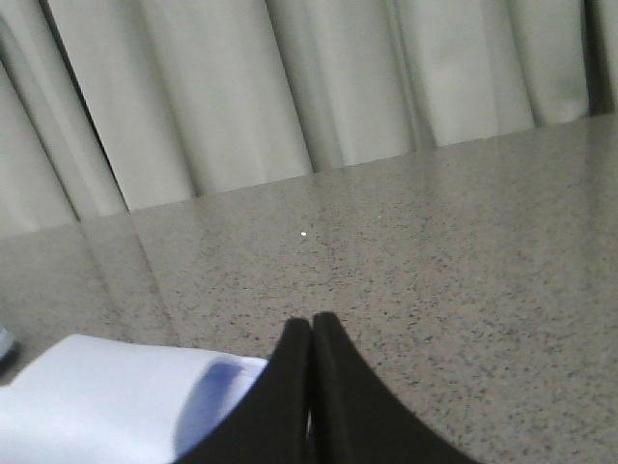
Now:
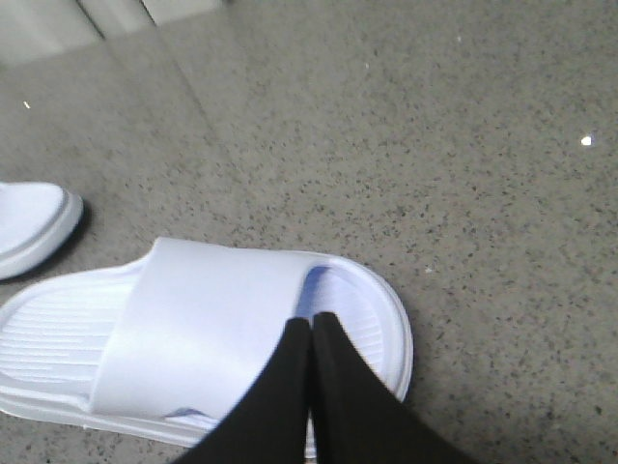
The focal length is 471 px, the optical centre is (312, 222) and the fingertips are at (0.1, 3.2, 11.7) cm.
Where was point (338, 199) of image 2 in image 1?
[264, 327]
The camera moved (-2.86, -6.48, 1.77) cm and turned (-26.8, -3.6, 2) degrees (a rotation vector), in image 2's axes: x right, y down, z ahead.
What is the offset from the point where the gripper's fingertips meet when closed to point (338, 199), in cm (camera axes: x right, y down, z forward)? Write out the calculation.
In image 1: (264, 327)
Lens distortion: small
With the camera's turn undone = (264, 327) rotated by (26.8, 3.6, -2) degrees = (294, 104)
Parallax in y = 104 − 199 = -95 px
Pixels from centre = 104 − 222 = -118 px
Depth = (focal length × move down − pixels from centre × move ahead) ÷ parallax = (471 × (-6.48) − (-118) × 1.77) ÷ (-95) = (-3052.08 − (-208.86)) ÷ (-95) = -2843.22 ÷ (-95) = 29.9 cm
Right of the camera = (x − centre x) × depth ÷ focal length = (338 − 312) × 29.9 ÷ 471 = 1.7 cm
Down from the camera = (y − centre y) × depth ÷ focal length = (199 − 222) × 29.9 ÷ 471 = -1.5 cm
From the fingertips = (right, down, depth) − fingertips = (1.7, -1.5, 29.9) − (0.1, 3.2, 11.7) = (1.6, -4.7, 18.2) cm
Between the fingers? no
